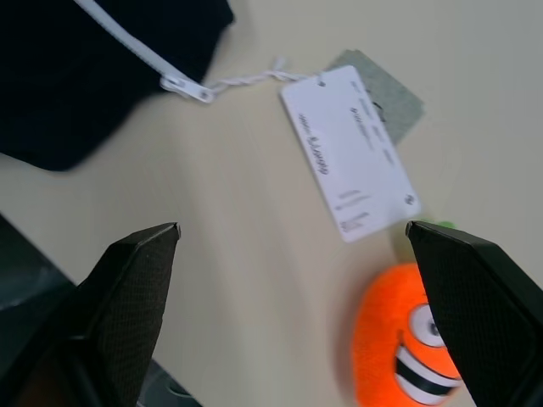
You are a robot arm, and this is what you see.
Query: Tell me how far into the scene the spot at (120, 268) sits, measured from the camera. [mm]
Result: roughly 68 mm
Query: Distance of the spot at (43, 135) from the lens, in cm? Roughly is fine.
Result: roughly 20 cm
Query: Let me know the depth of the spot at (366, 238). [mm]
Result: roughly 234 mm
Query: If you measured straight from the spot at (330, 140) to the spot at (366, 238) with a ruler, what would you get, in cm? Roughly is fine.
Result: roughly 8 cm
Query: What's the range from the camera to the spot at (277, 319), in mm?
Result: roughly 218 mm
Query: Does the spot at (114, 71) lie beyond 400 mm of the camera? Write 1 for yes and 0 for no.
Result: 0
